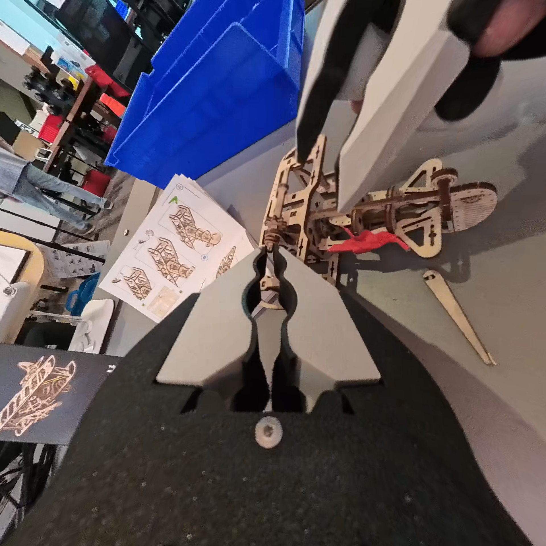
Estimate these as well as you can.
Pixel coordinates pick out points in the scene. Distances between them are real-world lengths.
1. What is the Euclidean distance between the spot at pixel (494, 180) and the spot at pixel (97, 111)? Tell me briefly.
About 6305 mm.
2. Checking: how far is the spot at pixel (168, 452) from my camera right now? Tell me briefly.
It's 47 mm away.
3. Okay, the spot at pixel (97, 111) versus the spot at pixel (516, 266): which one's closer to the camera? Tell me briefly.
The spot at pixel (516, 266) is closer.
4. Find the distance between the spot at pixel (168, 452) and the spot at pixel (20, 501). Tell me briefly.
Roughly 502 mm in a straight line.
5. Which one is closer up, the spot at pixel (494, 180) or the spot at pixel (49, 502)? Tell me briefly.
Should be the spot at pixel (49, 502).
